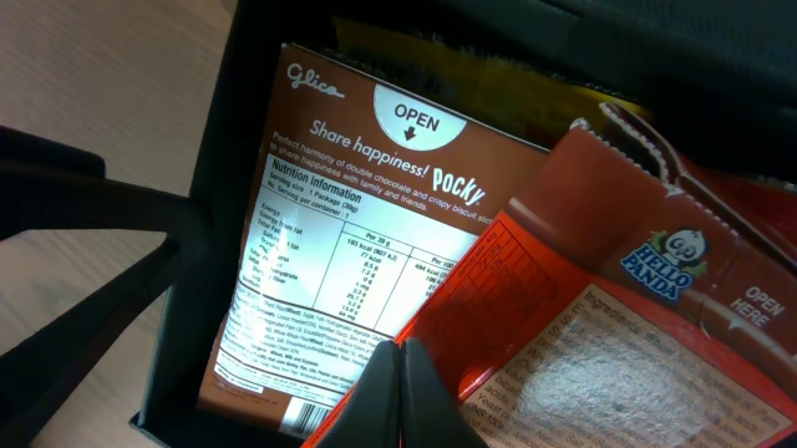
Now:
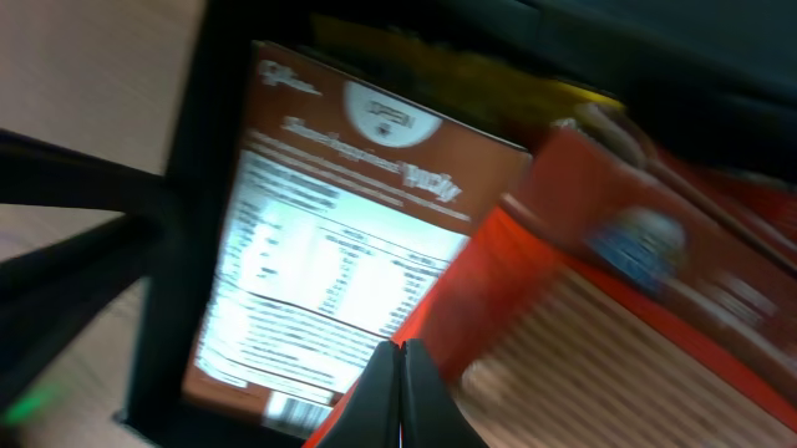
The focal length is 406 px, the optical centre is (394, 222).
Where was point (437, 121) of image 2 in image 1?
[464, 124]
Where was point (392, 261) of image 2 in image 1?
[415, 265]
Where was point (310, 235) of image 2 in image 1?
[332, 239]
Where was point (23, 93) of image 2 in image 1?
[33, 97]
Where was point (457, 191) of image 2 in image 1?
[481, 194]
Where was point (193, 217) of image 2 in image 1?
[212, 221]
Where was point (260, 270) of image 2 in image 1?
[281, 275]
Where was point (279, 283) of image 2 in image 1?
[299, 288]
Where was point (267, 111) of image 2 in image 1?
[292, 114]
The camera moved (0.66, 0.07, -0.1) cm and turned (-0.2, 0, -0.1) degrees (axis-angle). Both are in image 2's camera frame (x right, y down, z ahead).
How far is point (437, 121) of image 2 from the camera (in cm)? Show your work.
Match in image 1: (464, 124)
Lens distortion: small
Corrected for the turn = (464, 124) rotated by (0.2, 0, 0.1) degrees = (464, 123)
Shift in x = 464 − 437 = 27 px
Pixels from centre = 464 − 394 = 70 px
Depth = (focal length × move right − pixels from centre × move ahead) / shift = (406 × 0.66 − 70 × (-0.1)) / 27 = (267.96 − (-7)) / 27 = 274.96 / 27 = 10.2 cm
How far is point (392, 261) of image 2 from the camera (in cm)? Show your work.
Match in image 1: (415, 265)
Lens distortion: small
Corrected for the turn = (415, 265) rotated by (0.2, 0, 0.1) degrees = (415, 264)
Shift in x = 415 − 392 = 23 px
Pixels from centre = 415 − 394 = 21 px
Depth = (focal length × move right − pixels from centre × move ahead) / shift = (406 × 0.66 − 21 × (-0.1)) / 23 = (267.96 − (-2.1)) / 23 = 270.06 / 23 = 11.7 cm
